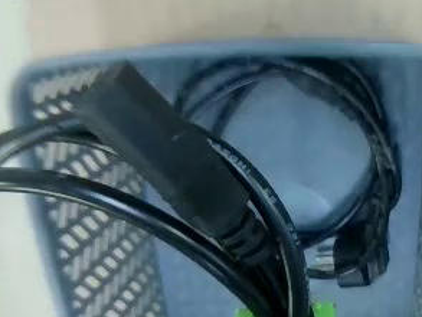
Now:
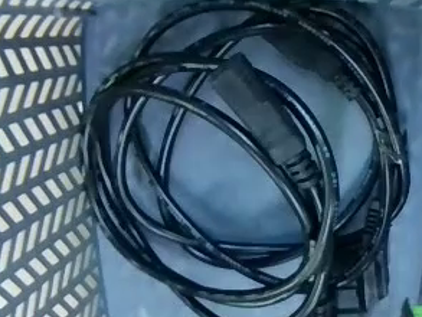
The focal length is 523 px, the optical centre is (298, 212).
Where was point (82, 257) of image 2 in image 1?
[142, 250]
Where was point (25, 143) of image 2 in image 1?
[95, 168]
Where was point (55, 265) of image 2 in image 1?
[123, 259]
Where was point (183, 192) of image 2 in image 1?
hidden
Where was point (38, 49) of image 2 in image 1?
hidden
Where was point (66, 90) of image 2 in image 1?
hidden
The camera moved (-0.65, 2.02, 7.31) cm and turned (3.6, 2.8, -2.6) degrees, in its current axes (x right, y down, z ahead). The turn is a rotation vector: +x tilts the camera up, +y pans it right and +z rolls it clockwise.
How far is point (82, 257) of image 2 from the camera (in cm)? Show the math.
Same point in image 1: (142, 250)
Lens distortion: too large to triangulate
Depth by eye ~ 30.0 cm
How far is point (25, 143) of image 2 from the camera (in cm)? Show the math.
Same point in image 1: (95, 168)
Lens distortion: too large to triangulate
Depth by eye ~ 23.3 cm
